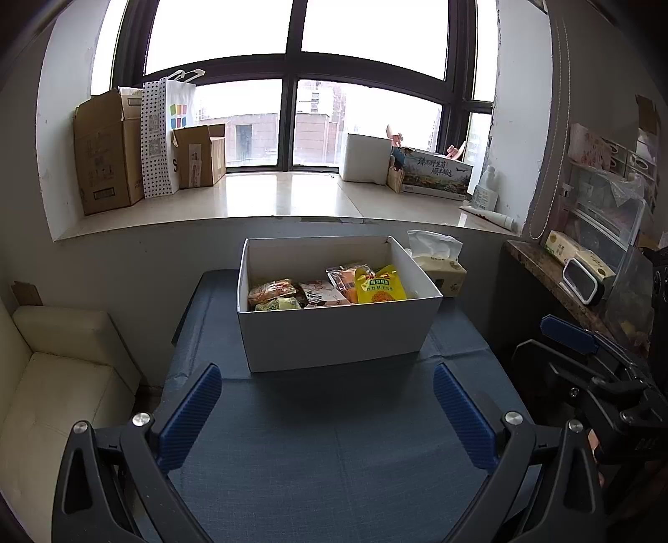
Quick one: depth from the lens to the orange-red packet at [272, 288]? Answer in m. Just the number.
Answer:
0.401
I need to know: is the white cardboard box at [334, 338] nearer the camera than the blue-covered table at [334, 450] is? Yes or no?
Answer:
No
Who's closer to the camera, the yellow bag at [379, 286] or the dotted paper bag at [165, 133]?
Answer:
yellow bag
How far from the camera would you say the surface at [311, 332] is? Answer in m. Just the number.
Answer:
0.331
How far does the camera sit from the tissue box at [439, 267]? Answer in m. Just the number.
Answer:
0.512
